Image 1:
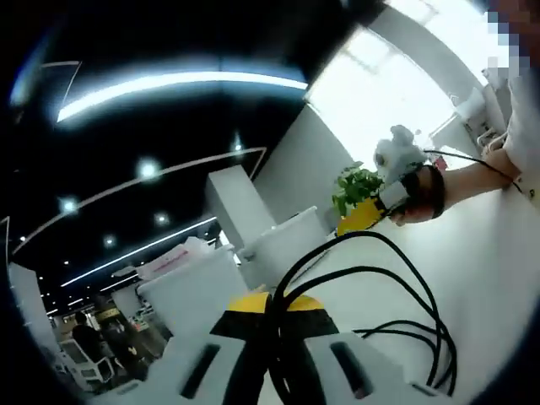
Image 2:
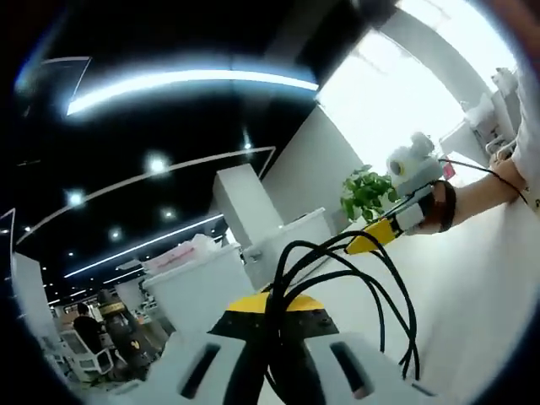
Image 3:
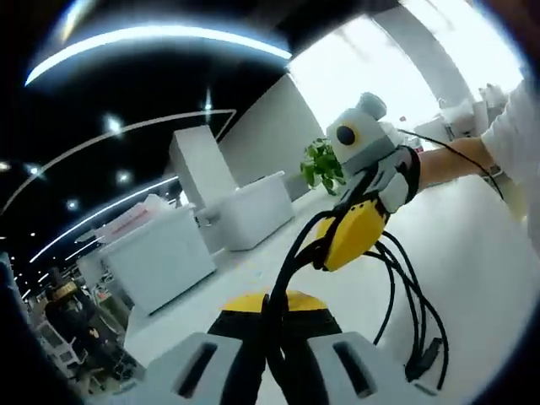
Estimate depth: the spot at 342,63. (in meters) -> 1.74
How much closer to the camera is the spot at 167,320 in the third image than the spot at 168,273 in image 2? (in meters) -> 0.15
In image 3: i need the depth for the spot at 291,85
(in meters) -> 2.36
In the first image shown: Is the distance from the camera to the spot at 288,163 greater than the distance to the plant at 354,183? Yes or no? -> Yes
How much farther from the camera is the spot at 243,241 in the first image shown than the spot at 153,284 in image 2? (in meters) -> 2.28
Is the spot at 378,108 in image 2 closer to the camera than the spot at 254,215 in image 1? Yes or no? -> Yes
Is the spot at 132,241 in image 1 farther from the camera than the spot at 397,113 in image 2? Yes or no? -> Yes
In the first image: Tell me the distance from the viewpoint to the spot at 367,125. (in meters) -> 2.05
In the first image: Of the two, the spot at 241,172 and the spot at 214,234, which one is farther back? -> spot at 214,234
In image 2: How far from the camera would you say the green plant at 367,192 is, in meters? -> 0.83
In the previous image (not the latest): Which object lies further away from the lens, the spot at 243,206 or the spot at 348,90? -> spot at 243,206
